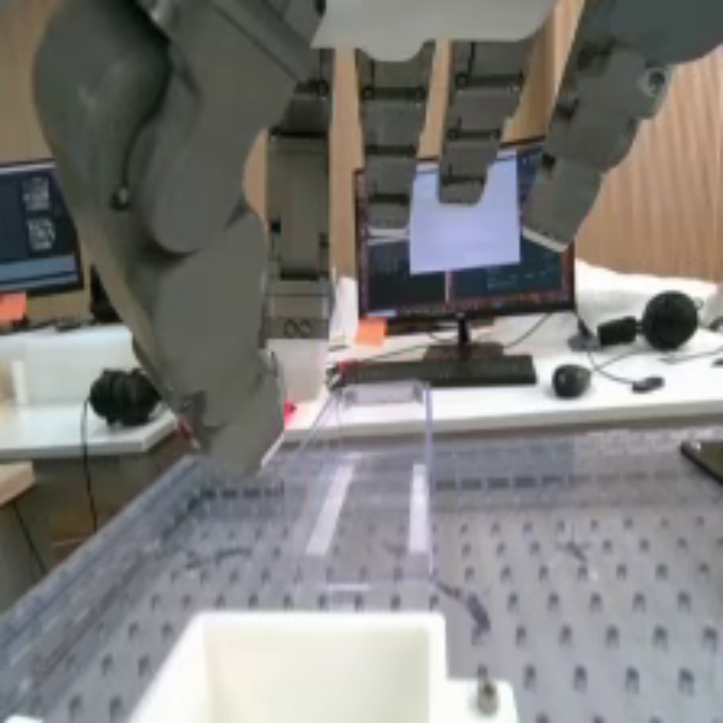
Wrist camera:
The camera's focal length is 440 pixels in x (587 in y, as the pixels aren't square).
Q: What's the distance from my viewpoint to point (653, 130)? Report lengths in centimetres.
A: The camera is 229.8 cm from point (653, 130).
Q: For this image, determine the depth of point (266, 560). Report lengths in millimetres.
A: Maybe 334 mm.
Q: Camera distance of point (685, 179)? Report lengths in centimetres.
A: Roughly 230.4 cm from the viewpoint.
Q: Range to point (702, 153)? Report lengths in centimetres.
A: About 228.6 cm.
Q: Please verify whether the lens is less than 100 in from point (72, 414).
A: Yep
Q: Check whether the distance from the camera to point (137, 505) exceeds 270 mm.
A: Yep
